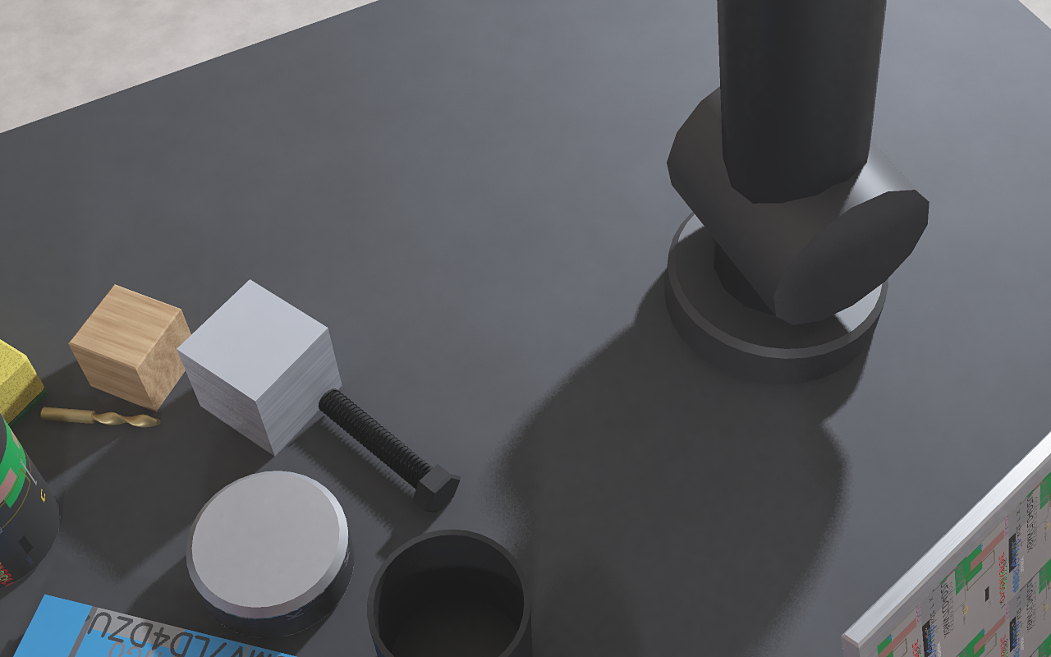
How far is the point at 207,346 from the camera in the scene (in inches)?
28.41

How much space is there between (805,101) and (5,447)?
0.426 metres

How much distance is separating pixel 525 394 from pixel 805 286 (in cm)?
17.9

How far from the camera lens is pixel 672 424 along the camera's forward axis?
756mm

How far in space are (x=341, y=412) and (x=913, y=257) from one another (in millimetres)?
373

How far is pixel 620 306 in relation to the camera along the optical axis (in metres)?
0.806

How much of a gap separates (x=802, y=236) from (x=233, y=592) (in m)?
0.342

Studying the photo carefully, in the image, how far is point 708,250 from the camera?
78.6cm

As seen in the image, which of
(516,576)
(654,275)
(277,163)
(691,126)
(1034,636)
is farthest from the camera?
(277,163)

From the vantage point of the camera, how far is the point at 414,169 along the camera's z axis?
2.874 feet

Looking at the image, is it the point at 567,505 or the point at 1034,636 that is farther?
the point at 567,505

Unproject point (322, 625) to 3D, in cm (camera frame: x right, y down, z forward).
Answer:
(-10.8, 15.7, 68.8)

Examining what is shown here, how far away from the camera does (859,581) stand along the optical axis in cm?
69.7

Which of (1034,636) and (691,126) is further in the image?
(691,126)

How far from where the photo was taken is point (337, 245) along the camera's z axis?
83.9cm

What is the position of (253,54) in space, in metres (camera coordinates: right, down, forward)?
(-0.198, -0.199, 0.944)

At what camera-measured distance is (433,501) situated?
2.334ft
